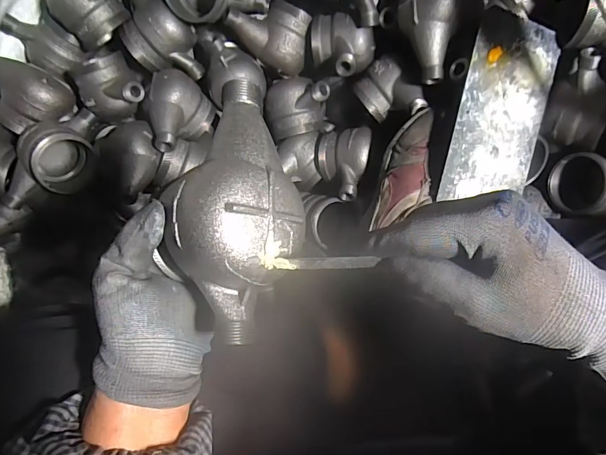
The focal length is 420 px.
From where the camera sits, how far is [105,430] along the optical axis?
24.2cm

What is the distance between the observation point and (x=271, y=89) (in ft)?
2.01

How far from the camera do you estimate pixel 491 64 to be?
469 mm

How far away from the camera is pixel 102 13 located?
543 mm

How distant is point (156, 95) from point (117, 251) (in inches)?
15.20

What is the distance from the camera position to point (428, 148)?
0.50 meters

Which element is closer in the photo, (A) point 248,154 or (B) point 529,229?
(B) point 529,229

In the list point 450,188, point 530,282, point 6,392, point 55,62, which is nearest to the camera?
point 530,282

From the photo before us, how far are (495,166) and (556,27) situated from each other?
174mm

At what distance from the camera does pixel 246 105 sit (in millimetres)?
264

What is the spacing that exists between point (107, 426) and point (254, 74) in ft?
1.57

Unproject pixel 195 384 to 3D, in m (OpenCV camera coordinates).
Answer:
(-0.071, 0.105, 0.274)

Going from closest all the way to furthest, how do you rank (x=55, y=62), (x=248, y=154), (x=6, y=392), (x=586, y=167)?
(x=248, y=154) < (x=6, y=392) < (x=586, y=167) < (x=55, y=62)

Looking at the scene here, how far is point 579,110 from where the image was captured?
0.48 meters

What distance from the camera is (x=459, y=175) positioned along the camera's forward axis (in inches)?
18.67

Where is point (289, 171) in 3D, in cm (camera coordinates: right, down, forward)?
(-1.8, -8.2, 61.8)

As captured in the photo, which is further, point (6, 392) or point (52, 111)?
point (52, 111)

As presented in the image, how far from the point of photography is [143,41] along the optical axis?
1.852 feet

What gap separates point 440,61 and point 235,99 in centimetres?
32.6

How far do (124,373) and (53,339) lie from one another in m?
0.08

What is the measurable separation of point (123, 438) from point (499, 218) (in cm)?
24.4

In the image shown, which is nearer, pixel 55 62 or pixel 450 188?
pixel 450 188

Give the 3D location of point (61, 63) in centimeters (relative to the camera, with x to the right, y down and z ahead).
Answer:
(-33.0, -22.3, 58.9)
